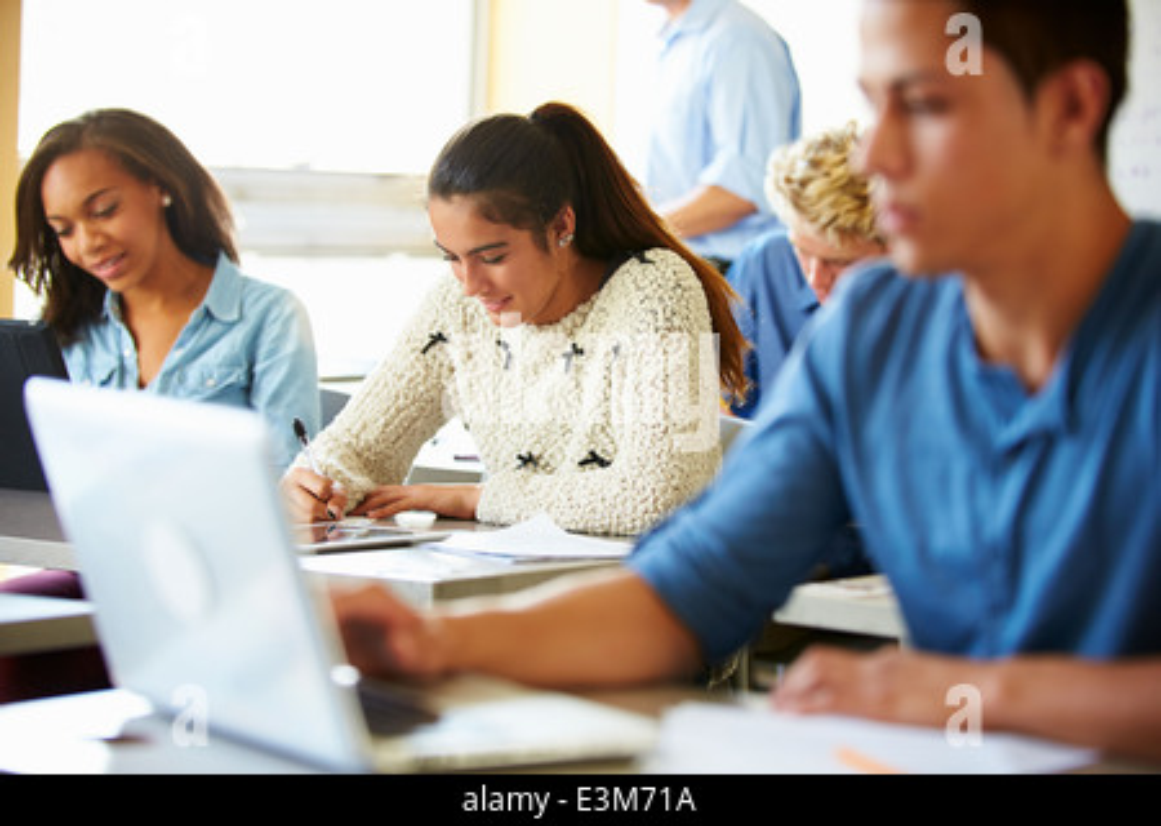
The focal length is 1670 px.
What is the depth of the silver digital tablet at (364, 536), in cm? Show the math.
Opposite edges: (297, 544), (451, 529)
True size ≈ 22.3 cm
Apparent size = √((451 − 297)² + (544 − 529)²) = 155 px
Depth = focal length × true size / apparent size = 1670 × 22.3 / 155 = 240.3 cm
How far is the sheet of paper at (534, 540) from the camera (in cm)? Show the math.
Opposite edges: (434, 544), (633, 544)
True size ≈ 27.0 cm
Apparent size = 633 − 434 = 199 px
Depth = focal length × true size / apparent size = 1670 × 27.0 / 199 = 226.6 cm
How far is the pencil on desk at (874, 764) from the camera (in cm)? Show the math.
Opposite edges: (838, 749), (897, 774)
True size ≈ 4.1 cm
Apparent size = √((897 − 838)² + (774 − 749)²) = 64 px
Depth = focal length × true size / apparent size = 1670 × 4.1 / 64 = 107.0 cm
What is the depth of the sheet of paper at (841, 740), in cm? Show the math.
Opposite edges: (658, 737), (1095, 754)
True size ≈ 28.8 cm
Apparent size = √((1095 − 658)² + (754 − 737)²) = 437 px
Depth = focal length × true size / apparent size = 1670 × 28.8 / 437 = 110.1 cm
